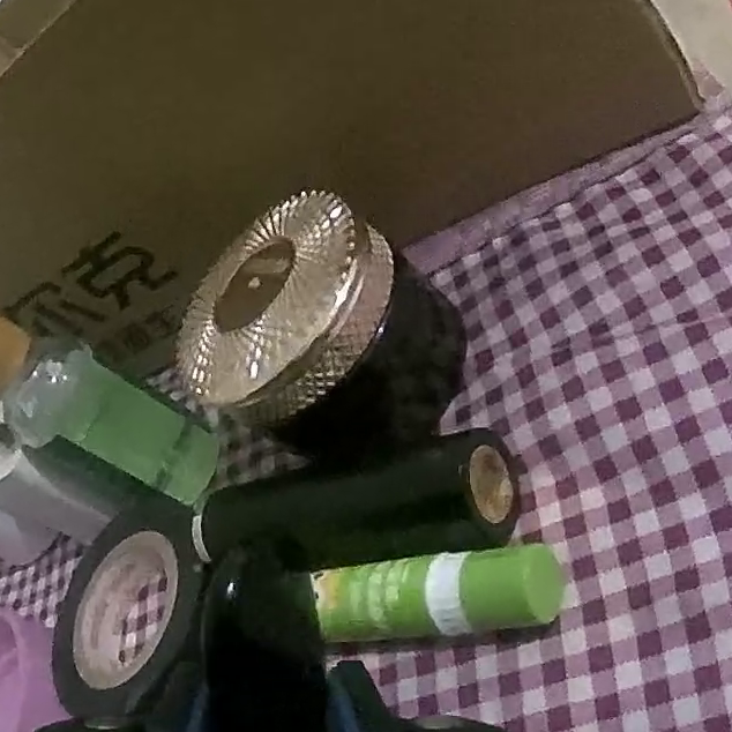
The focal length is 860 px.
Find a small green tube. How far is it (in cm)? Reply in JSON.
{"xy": [449, 594], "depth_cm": 15.6}
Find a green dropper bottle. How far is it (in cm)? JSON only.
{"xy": [58, 390], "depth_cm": 22.3}
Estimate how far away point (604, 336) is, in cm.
17.0
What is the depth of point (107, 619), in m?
0.245
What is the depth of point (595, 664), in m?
0.142
